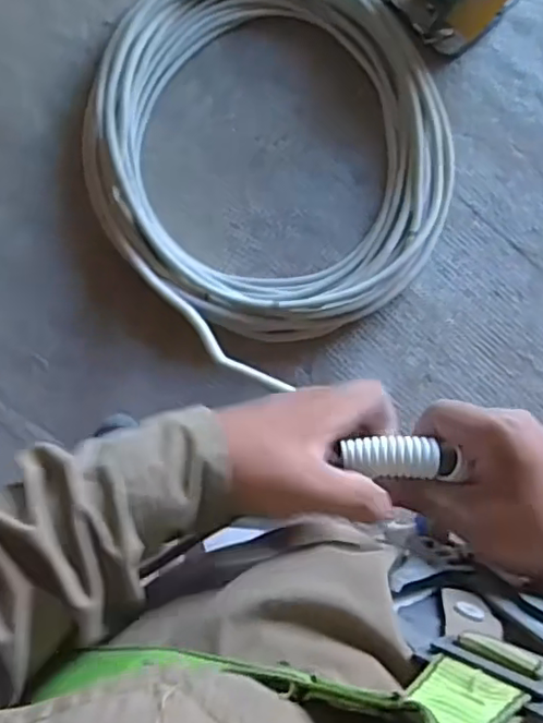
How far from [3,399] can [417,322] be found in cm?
92.0

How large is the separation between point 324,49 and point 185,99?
343 millimetres

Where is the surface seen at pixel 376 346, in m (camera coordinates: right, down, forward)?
(0.241, -0.036, 1.484)

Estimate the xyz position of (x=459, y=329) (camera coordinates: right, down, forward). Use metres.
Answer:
(0.439, -0.075, 1.506)

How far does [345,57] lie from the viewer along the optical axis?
1.46 metres

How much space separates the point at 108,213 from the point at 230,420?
1086 millimetres

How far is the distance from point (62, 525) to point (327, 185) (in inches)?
49.73

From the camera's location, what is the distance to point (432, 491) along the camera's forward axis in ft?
1.31

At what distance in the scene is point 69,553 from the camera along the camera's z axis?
0.33m

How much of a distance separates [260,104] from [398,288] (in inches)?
21.26

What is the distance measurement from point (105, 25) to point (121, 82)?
0.20m

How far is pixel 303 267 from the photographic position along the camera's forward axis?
1460 mm

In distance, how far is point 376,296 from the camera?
1.45 m

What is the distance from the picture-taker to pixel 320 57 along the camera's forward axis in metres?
1.47

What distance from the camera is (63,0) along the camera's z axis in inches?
56.48

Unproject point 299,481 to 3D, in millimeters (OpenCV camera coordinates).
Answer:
(15, 64, 359)

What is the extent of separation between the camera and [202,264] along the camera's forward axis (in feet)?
4.69

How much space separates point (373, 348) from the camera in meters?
1.49
